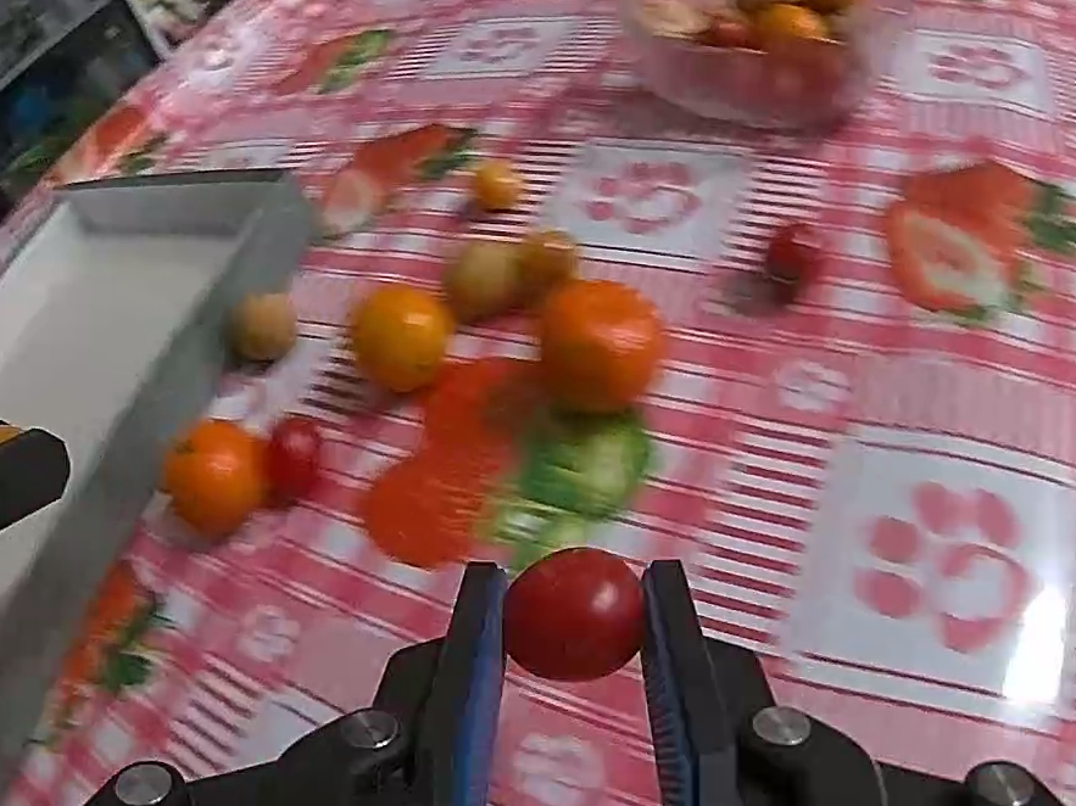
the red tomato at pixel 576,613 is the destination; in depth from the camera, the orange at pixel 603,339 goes closer
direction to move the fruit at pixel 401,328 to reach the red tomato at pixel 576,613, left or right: right
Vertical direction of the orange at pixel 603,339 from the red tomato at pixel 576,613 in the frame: up
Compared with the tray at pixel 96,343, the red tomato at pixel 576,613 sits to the right in the photo.
